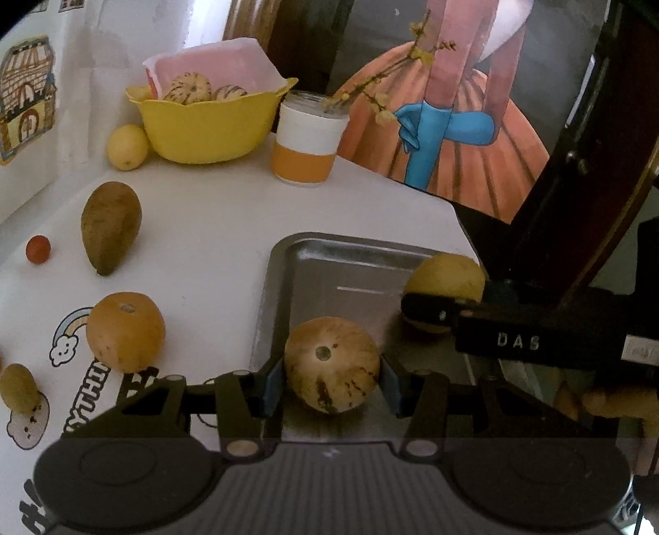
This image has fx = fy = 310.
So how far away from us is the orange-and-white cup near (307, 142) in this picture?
About 31.7 cm.
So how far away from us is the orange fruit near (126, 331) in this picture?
About 12.4 cm.
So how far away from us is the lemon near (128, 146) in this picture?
About 27.1 cm.
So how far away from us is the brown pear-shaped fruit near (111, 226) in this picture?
About 17.2 cm.
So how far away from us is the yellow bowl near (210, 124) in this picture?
About 27.0 cm.
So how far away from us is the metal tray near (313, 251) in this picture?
About 25.9 cm.
